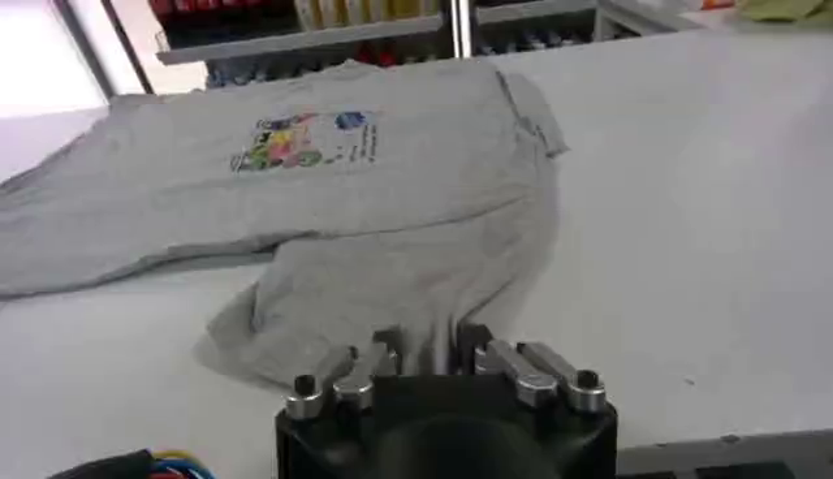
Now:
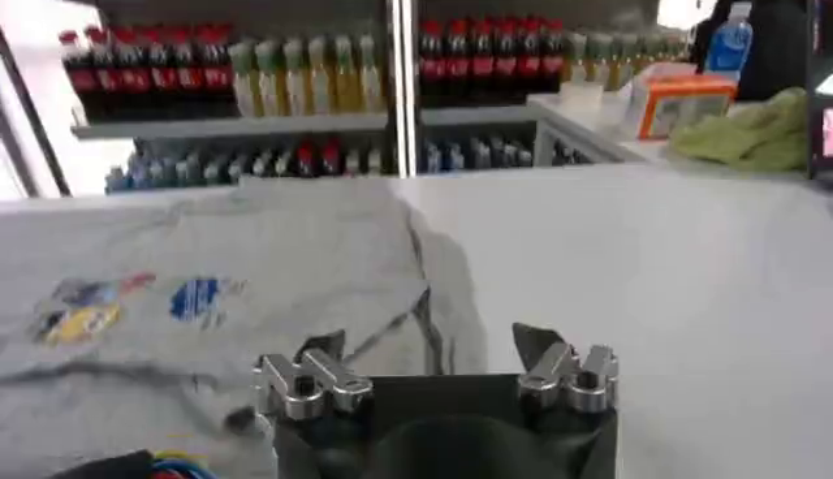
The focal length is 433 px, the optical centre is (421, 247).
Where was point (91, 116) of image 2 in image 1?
[172, 40]
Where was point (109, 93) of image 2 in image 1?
[184, 15]
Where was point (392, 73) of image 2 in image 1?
out of view
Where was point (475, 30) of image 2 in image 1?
out of view
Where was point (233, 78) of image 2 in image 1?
out of view
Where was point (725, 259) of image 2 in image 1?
[770, 100]
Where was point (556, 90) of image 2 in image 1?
out of view
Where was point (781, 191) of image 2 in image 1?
out of view
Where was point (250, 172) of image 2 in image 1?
hidden
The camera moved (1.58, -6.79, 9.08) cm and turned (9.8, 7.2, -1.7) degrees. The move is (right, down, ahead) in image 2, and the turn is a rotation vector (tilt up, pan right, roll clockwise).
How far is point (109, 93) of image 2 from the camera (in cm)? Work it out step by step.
Match in image 1: (184, 15)
Lens distortion: small
With the camera's turn undone = (184, 15) rotated by (-9.8, -7.2, 1.7) degrees = (136, 82)
Shift in x = 136 − 109 = 27 px
Pixels from centre = 136 − 421 = -285 px
Depth = (focal length × move right − pixels from centre × move ahead) ÷ shift = (433 × 1.58 − (-285) × 9.08) ÷ 27 = (684.14 − (-2587.8)) ÷ 27 = 3271.94 ÷ 27 = 121.2 cm
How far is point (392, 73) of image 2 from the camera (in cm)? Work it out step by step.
Match in image 1: out of view, so can't triangulate
Estimated depth ≈ 113.4 cm
